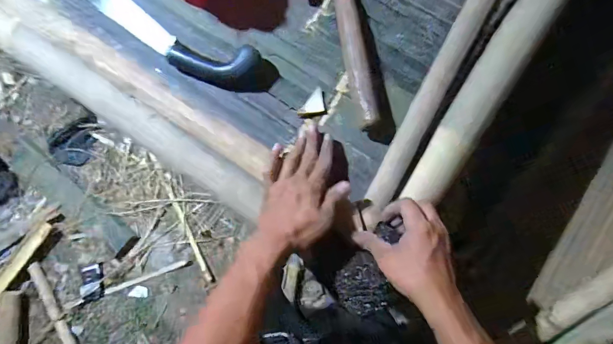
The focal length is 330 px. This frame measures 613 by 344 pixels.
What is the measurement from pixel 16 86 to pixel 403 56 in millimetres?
1670

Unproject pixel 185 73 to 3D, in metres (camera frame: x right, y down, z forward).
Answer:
(-0.182, -0.147, 0.491)

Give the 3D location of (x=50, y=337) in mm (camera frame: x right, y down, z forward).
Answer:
(-950, 615, 1215)

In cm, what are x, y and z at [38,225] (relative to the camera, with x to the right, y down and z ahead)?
(-104.8, 20.9, 128.2)

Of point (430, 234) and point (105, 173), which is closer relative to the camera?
point (430, 234)

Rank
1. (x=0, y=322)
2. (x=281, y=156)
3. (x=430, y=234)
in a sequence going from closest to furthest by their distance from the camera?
(x=430, y=234)
(x=281, y=156)
(x=0, y=322)

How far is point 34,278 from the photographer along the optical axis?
123.6cm

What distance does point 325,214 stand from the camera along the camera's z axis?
0.394 m

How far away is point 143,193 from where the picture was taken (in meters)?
1.309

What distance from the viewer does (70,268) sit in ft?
4.142

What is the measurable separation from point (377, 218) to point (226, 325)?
9.39 inches

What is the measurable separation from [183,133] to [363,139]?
0.264m

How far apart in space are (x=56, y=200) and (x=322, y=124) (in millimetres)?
1321

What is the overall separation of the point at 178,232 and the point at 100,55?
2.959 feet

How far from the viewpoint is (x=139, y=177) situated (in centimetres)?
131.8

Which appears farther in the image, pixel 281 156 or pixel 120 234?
pixel 120 234

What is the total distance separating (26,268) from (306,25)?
4.643 feet

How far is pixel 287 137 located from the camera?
48.2 centimetres

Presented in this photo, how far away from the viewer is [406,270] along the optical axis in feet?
1.208

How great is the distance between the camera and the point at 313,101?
1.580 feet

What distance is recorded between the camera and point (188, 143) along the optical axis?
1.597 ft

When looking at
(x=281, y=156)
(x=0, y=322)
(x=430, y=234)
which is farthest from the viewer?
(x=0, y=322)

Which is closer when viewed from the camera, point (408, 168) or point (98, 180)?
point (408, 168)
